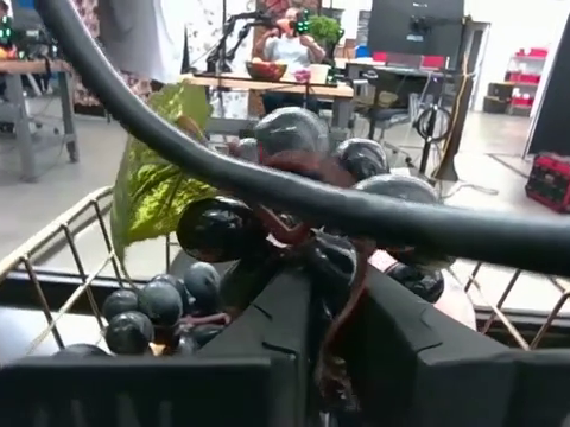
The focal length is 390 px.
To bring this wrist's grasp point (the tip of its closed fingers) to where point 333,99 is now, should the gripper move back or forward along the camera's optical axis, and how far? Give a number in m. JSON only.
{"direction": "forward", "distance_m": 2.566}

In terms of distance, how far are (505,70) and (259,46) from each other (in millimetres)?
3515

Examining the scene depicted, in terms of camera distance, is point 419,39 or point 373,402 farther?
point 419,39

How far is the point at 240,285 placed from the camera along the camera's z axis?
0.347 ft

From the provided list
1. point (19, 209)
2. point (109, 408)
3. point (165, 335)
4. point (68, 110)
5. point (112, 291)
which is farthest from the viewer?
point (68, 110)

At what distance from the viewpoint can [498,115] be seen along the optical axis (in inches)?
189.05

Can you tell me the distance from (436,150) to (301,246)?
3.560 meters

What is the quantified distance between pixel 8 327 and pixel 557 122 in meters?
4.925

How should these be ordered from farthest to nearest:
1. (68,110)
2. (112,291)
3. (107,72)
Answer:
1. (68,110)
2. (112,291)
3. (107,72)

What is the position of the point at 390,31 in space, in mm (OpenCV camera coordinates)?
(793, -1374, 2859)

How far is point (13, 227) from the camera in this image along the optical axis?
87.40 inches

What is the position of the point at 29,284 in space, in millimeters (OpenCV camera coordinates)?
(-216, 60, 333)

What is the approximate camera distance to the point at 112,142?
4013 millimetres

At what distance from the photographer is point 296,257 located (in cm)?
9.7

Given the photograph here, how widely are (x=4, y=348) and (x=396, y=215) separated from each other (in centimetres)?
33.2

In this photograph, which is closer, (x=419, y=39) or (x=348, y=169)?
(x=348, y=169)

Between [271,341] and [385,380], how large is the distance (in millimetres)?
25

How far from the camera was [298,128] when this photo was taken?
0.322 ft

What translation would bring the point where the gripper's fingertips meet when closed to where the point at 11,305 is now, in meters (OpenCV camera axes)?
(-0.243, 0.060, 0.221)

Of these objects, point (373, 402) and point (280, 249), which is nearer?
point (373, 402)

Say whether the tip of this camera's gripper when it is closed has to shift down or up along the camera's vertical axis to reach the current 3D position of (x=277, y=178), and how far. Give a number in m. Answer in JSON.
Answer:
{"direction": "up", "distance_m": 0.024}

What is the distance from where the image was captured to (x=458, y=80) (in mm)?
2765

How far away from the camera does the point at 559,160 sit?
292.3 centimetres

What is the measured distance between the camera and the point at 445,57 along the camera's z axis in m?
2.823

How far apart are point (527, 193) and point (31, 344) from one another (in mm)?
3734

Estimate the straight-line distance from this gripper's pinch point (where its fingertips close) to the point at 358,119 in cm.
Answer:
359.4

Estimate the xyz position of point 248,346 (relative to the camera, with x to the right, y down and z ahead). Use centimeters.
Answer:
(-0.6, 2.1, 6.1)
